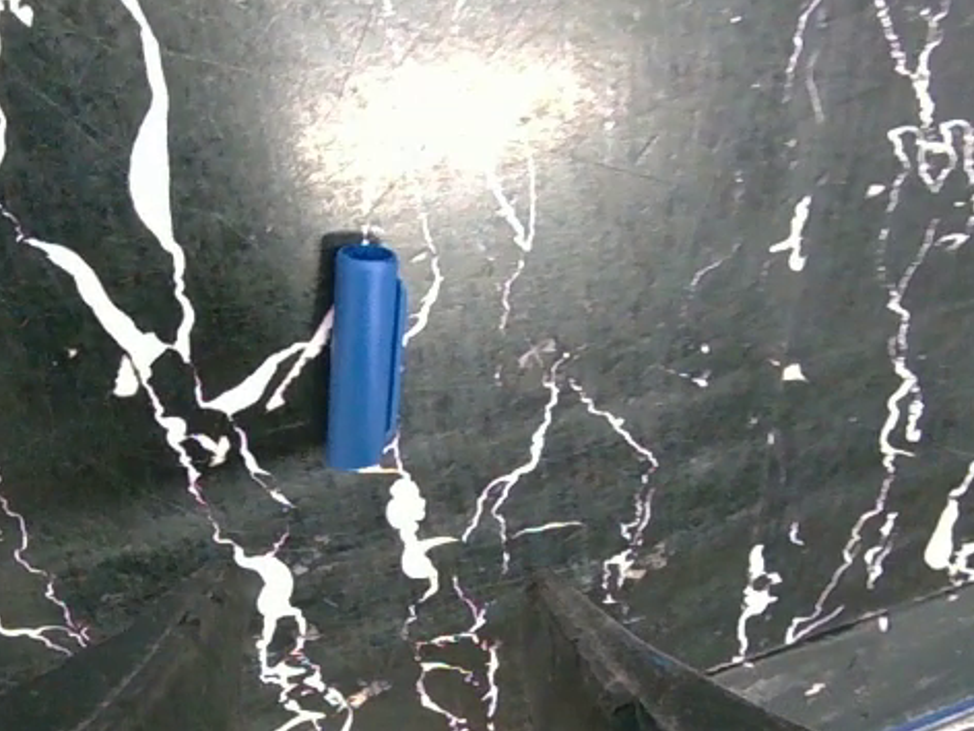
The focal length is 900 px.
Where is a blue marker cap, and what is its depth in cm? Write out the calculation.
Position in the image: (368, 285)
Endpoints: (361, 466), (372, 243)
Span in pixels = sqrt((372 - 361)^2 + (466 - 243)^2) = 223 px
Real span: about 4.2 cm
Depth = focal length * real span / span in pixels = 900 * 4.2 / 223 = 17.0 cm
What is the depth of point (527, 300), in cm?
17.8
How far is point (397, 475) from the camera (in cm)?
19.1
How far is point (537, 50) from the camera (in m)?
0.152
